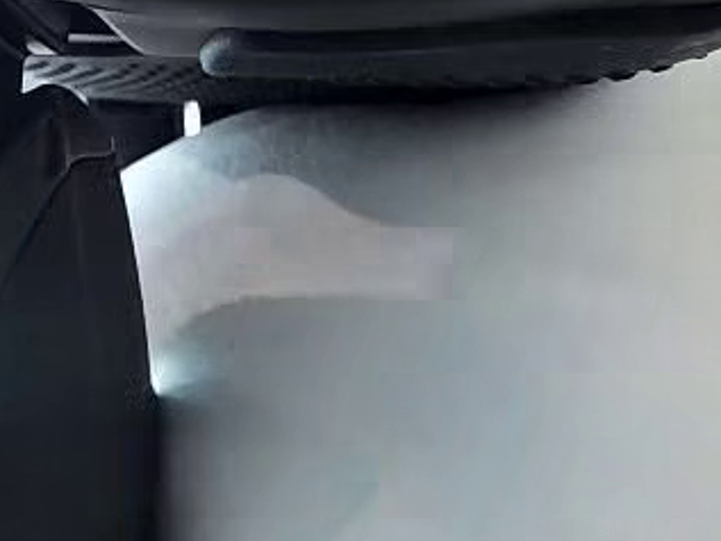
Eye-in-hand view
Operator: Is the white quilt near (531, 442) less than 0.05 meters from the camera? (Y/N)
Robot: N
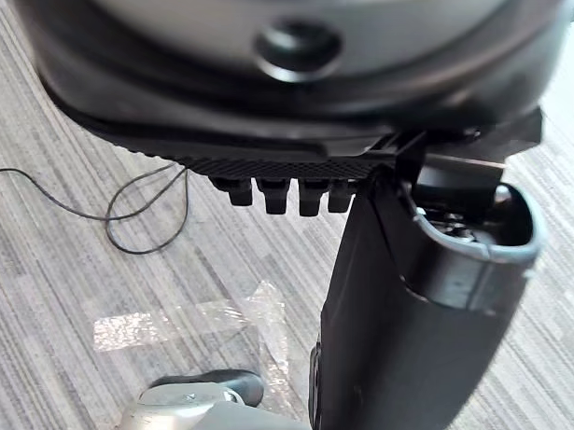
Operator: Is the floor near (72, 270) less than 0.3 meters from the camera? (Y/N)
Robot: N
